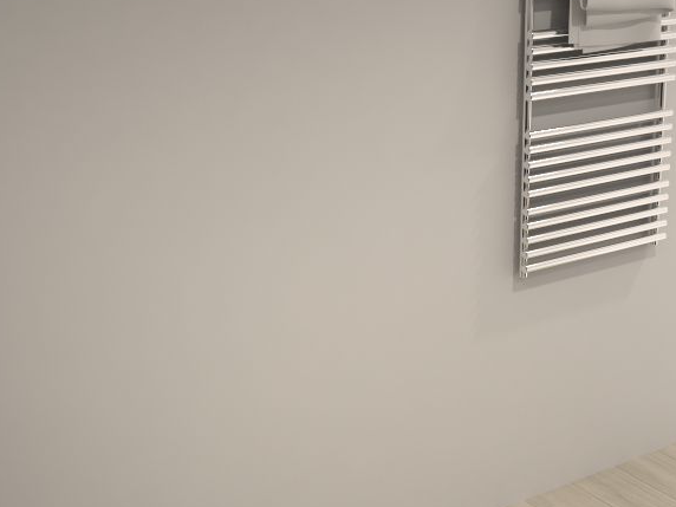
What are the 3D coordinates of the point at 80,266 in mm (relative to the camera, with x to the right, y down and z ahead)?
(-479, 25, 1934)

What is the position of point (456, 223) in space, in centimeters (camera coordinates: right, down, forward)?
(27, -7, 241)

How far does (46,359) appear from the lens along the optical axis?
6.38 feet

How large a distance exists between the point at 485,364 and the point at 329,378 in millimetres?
446

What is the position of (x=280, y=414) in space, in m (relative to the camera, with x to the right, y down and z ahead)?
(-0.12, 0.34, 2.27)

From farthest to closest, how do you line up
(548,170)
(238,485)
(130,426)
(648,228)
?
1. (648,228)
2. (548,170)
3. (238,485)
4. (130,426)

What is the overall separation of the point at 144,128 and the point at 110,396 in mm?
528

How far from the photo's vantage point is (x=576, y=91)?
2444 mm

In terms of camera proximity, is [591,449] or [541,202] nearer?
[541,202]

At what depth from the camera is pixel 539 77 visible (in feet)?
7.80

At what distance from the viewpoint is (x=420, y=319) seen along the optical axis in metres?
2.42

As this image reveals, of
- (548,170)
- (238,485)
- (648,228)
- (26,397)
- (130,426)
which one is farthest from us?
(648,228)

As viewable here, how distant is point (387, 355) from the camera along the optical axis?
7.85ft

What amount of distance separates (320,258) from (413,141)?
33 cm

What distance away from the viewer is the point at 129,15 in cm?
186

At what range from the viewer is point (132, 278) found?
6.56 ft

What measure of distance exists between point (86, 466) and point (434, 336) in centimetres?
85

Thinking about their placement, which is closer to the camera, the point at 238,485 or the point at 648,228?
the point at 238,485

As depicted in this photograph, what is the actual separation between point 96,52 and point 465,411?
1269 mm

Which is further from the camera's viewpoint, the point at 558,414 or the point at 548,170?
the point at 558,414

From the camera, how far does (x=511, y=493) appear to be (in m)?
2.73

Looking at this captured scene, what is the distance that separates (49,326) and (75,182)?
28cm

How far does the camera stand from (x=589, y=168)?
2531 millimetres
